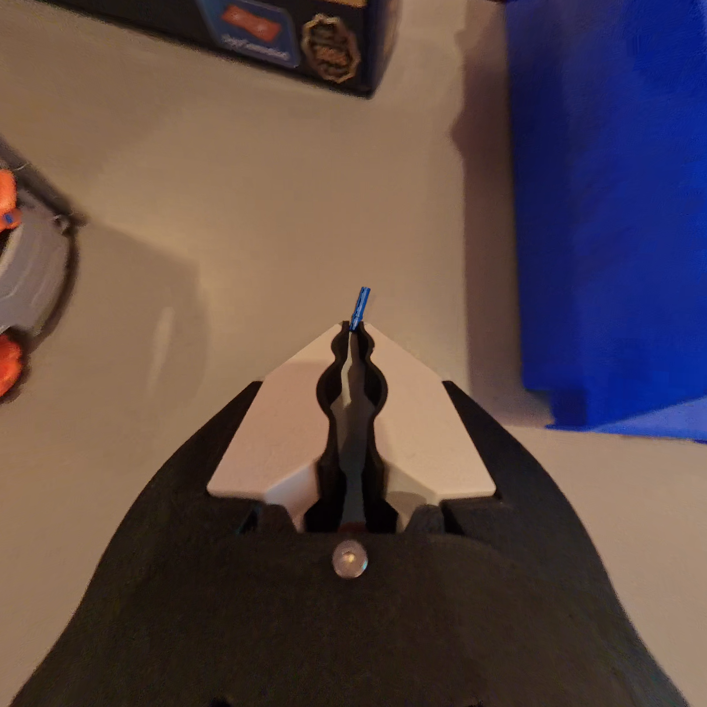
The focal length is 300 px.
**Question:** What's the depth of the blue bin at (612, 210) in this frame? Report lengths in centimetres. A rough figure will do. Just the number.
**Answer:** 9

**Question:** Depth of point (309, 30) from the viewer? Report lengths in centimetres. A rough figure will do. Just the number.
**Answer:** 15

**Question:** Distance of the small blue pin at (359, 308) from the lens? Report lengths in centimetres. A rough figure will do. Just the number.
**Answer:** 15

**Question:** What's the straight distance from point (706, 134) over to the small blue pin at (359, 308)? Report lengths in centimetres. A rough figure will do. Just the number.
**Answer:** 12

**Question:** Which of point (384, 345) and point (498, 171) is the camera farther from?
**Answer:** point (498, 171)

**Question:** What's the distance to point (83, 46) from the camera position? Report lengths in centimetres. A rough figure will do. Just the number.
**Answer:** 19

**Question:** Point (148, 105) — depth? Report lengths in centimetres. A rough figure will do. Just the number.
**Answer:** 18

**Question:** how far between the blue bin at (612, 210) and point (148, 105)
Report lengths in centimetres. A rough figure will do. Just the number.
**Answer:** 25

